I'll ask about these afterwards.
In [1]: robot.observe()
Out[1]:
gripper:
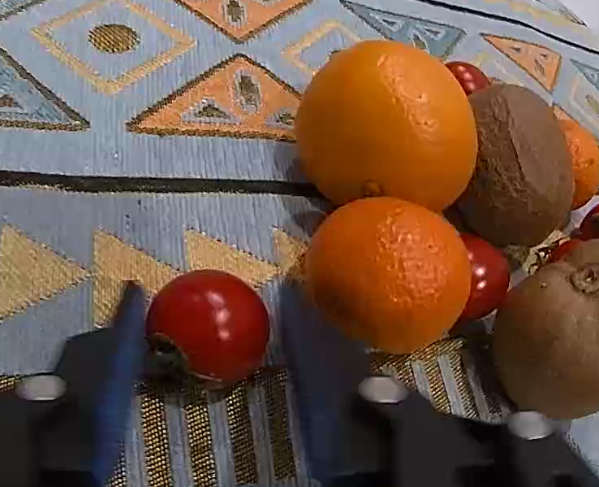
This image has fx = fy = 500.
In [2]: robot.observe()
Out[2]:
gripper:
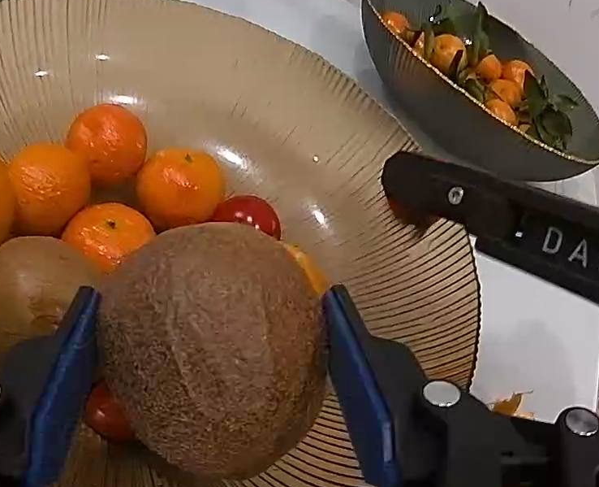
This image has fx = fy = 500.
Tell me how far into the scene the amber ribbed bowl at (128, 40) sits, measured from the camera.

24.6 cm

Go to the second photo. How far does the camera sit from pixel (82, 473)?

14.7 cm

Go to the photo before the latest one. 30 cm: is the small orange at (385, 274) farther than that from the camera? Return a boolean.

false

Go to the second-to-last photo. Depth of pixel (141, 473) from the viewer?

10.5 cm

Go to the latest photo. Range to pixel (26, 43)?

21.0 cm

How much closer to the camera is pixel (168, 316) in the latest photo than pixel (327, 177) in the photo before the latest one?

5.1 cm

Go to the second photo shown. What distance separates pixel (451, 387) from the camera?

8.6 cm

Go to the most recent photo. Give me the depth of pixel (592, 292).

9.5 cm

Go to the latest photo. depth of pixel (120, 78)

24.8 cm

